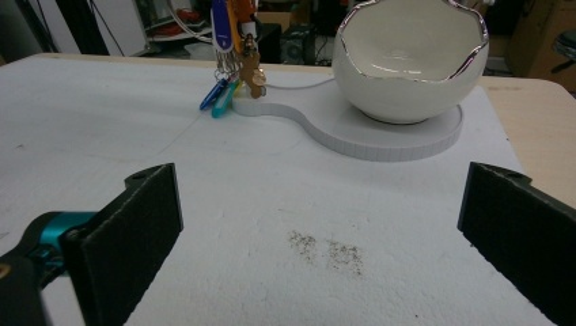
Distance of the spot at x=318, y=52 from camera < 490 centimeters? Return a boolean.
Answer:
true
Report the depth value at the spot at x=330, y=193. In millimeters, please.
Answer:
It's roughly 238 millimeters from the lens.
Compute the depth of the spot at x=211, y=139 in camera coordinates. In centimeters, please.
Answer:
The depth is 31.0 centimeters.
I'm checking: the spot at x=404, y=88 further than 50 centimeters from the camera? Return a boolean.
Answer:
false
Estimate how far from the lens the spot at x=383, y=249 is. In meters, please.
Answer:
It's about 0.195 meters away.
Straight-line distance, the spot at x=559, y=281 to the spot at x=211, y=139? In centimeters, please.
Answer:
28.7 centimeters or so.
